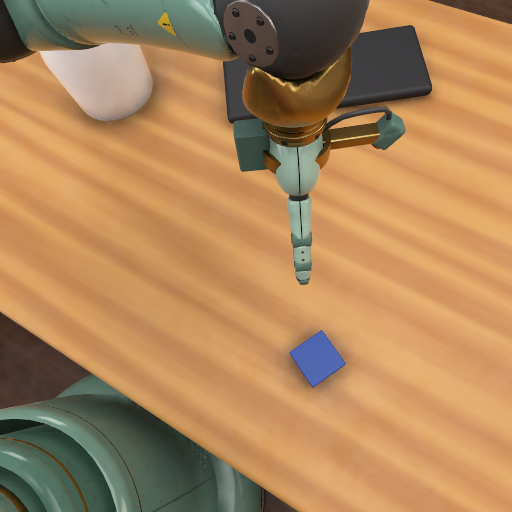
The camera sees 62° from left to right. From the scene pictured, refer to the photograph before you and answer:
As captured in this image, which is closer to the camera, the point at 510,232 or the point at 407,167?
the point at 510,232

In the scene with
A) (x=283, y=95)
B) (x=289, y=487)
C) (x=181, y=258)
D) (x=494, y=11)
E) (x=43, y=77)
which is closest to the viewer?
(x=283, y=95)

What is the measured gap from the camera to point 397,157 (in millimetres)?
552

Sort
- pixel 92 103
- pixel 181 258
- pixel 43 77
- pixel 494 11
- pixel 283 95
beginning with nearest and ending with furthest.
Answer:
pixel 283 95 < pixel 181 258 < pixel 92 103 < pixel 43 77 < pixel 494 11

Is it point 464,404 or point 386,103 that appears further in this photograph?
point 386,103

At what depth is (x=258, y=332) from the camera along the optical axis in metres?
0.493

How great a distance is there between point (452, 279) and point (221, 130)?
359mm

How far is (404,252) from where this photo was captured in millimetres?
507

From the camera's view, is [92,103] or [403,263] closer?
[403,263]

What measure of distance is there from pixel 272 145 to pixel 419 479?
0.370m

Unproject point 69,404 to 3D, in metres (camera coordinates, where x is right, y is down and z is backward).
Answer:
(-0.233, 0.186, -0.531)

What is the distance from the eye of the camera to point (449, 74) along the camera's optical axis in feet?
1.928

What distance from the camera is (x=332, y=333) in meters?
0.483

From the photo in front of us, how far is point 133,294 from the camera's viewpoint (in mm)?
525

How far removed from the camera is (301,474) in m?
0.437

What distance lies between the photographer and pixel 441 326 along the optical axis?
1.552ft

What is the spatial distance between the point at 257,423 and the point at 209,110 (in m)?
0.424

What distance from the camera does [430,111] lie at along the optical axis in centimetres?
57.0

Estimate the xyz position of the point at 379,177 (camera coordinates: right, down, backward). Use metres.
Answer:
(0.159, -0.101, -0.545)

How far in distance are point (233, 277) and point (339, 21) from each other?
375 mm

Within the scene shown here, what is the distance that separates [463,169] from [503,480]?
1.152 ft

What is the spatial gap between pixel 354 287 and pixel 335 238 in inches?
2.58

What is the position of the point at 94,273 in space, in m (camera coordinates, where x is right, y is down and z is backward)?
(-0.206, 0.022, -0.541)
